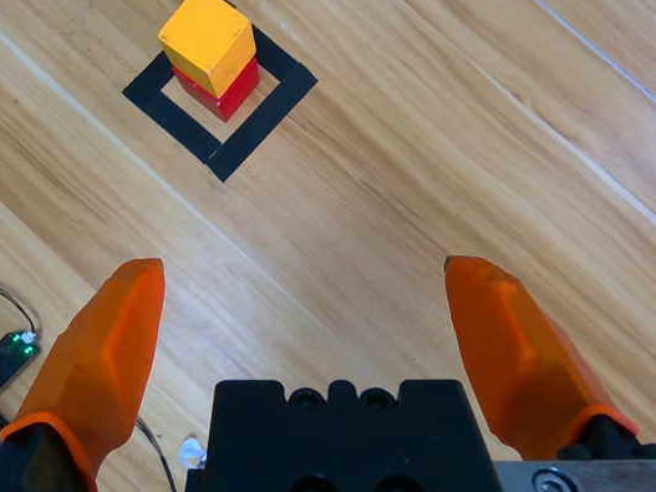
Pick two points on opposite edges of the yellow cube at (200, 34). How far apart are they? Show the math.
True size ≈ 5.1 cm
Endpoints: (174, 13), (243, 68)
Apparent size = √((243 - 174)² + (68 - 13)²) = 88 px
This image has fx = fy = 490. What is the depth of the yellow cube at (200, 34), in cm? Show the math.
Distance = focal length × true size / apparent size = 490 × 5.1 / 88 = 28.4 cm
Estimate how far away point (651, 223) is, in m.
0.348
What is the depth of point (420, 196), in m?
0.352
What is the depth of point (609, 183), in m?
0.350
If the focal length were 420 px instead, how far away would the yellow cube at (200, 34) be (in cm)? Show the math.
Distance = focal length × true size / apparent size = 420 × 5.1 / 88 = 24.3 cm
